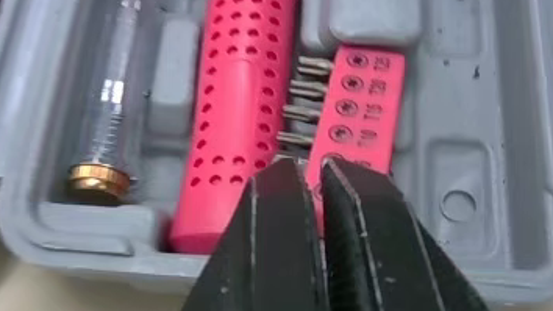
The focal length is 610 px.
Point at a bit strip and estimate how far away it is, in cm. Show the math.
Position in the image: (353, 125)
Edge pixels: (318, 131), (393, 146)
Size in pixels = √((393 - 318)² + (146 - 131)²) = 76 px
Actual size ≈ 1.7 cm
Depth = focal length · actual size / size in pixels = 610 · 1.7 / 76 = 13.6 cm
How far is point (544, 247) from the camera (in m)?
0.122
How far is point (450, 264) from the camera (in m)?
0.070
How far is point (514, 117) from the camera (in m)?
0.139
